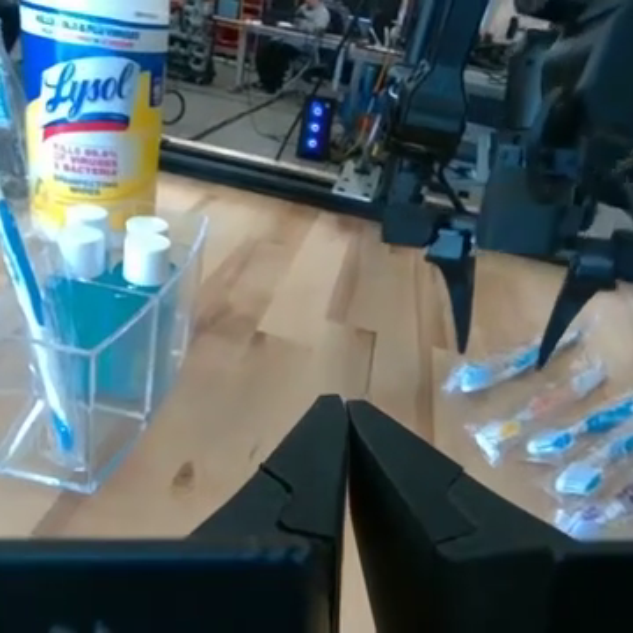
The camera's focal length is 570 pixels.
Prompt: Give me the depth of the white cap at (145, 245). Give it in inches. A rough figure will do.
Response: Around 11 inches

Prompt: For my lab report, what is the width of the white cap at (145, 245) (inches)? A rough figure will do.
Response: Around 1 inch

